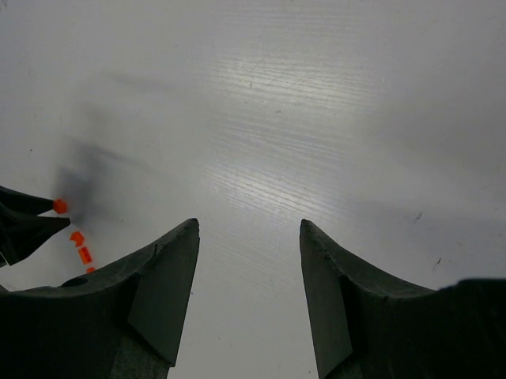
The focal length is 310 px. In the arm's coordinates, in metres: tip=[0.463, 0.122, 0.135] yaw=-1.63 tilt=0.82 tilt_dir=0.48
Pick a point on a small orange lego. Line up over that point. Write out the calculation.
Small orange lego: at (60, 207)
Spot straight below the gripper: (326, 186)
Gap right in the image ≈ -0.387 m
Gap up in the image ≈ -0.064 m
Image right, in the arm's axes = (cos(yaw), sin(yaw)) = (cos(-1.63), sin(-1.63)) = (-0.059, -0.998)
Image up, in the arm's axes = (-sin(yaw), cos(yaw)) = (0.998, -0.059)
Move = gap right × image right + gap up × image up = -0.387 × (-0.059, -0.998) + (-0.064) × (0.998, -0.059) = (-0.041, 0.390) m
Goal = tip + move = (0.463, 0.122) + (-0.041, 0.390) = (0.422, 0.512) m
Length of the move = √((-0.041)² + 0.390²) = 0.392 m
Lined up already (within 0.02 m)? 0.392 ≥ 0.02, so no
